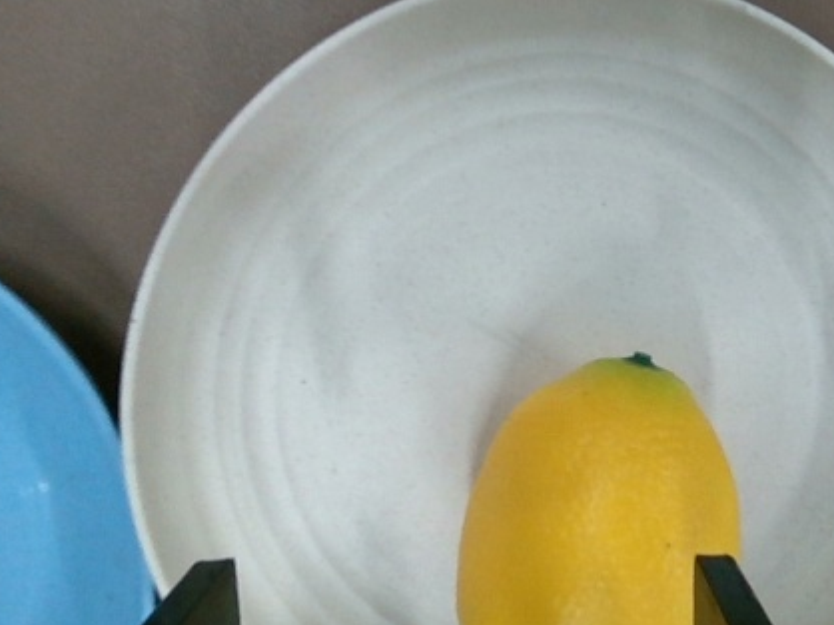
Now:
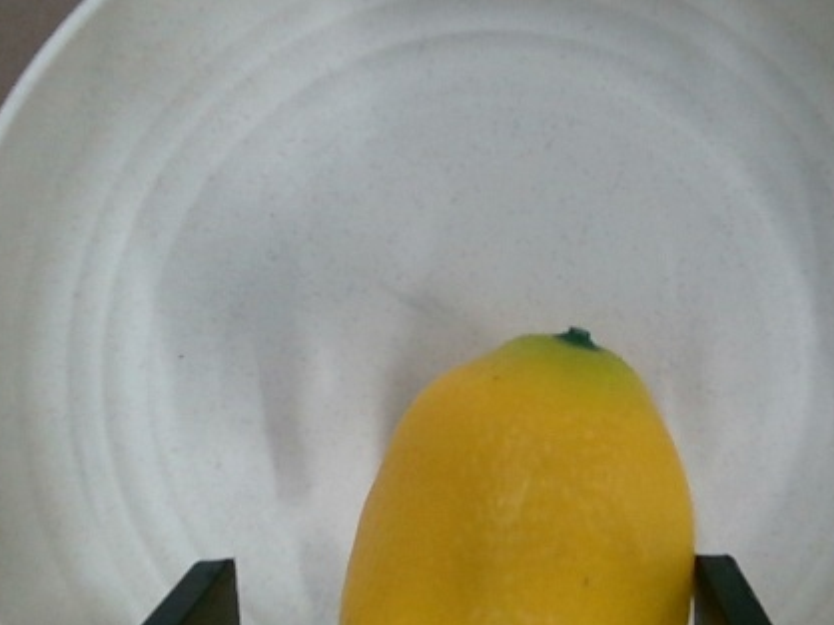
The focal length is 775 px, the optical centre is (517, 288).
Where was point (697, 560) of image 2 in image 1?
on the gripper
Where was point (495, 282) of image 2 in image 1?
[560, 316]
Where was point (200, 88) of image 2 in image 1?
[326, 165]
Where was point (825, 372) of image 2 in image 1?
[831, 385]
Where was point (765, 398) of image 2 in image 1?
[782, 407]
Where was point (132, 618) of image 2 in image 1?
[265, 598]
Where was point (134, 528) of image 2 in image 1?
[266, 524]
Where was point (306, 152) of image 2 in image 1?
[407, 213]
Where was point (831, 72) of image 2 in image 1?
[832, 143]
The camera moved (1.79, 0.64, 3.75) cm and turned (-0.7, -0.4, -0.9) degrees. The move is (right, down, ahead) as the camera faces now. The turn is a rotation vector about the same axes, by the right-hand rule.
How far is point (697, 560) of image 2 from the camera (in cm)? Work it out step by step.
Match in image 1: it moves with the camera, so can't triangulate
Depth ≈ 14.3 cm
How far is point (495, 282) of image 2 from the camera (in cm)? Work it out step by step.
Match in image 1: (560, 316)
Lens distortion: small
With the camera's turn undone = (560, 316) rotated by (0.7, 0.4, 0.9) degrees = (565, 307)
Parallax in x = 565 - 495 = 70 px
Pixels from centre = 565 - 517 = 48 px
Depth = (focal length * move right - pixels from centre * move ahead) / parallax = (775 * 1.79 - 48 * 3.75) / 70 = (1387.25 - 180) / 70 = 1207.25 / 70 = 17.2 cm
